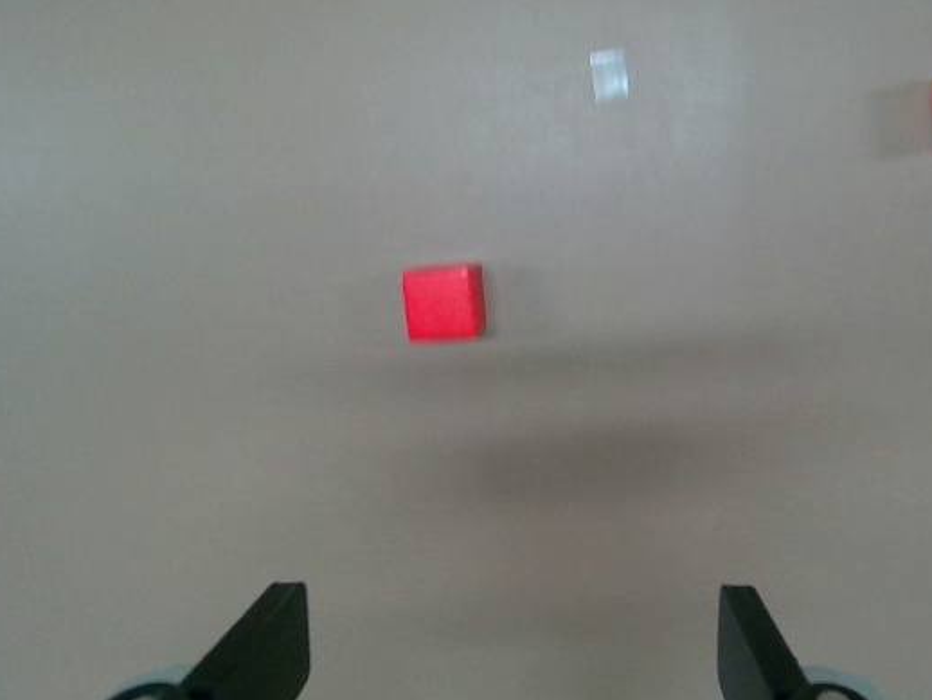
Is the gripper currently to the right of the small white scrap, so that it must move left?
no
Is the gripper currently to the right of the red block at column 443, row 301, so that it must move left?
yes
What's the along-axis gap between the gripper tips and the red block at column 443, row 301? Reply in plain English.
About 13.2 inches.
